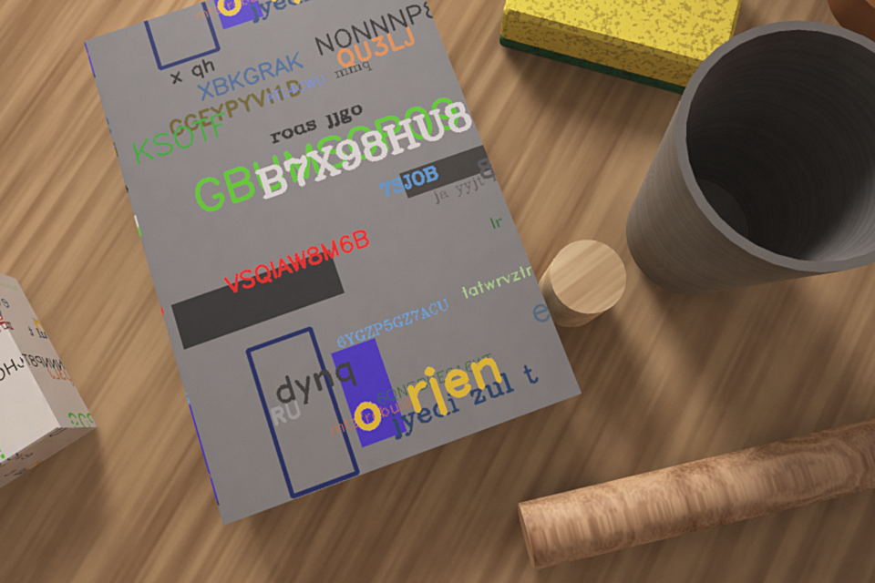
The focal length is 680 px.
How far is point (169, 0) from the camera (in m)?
0.317
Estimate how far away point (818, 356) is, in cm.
28.4
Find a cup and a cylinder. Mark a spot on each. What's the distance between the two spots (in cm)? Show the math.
Cup: at (764, 165), depth ~ 26.7 cm
Cylinder: at (582, 282), depth ~ 25.2 cm
Gap in the image plane ~ 8.7 cm
Depth gap = 26.7 - 25.2 = 1.5 cm
Straight-line distance = sqrt(gap in the image plane**2 + depth gap**2) = sqrt(8.7**2 + 1.5**2) = 8.8 cm
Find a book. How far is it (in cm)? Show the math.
Location: (322, 240)
Edges: (153, 283), (489, 159)
Size in pixels = sqrt((489 - 153)**2 + (283 - 159)**2) = 358 px
True size ~ 13.8 cm
Depth = focal length * true size / size in pixels = 680 * 13.8 / 358 = 26.2 cm
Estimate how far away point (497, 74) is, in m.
0.309
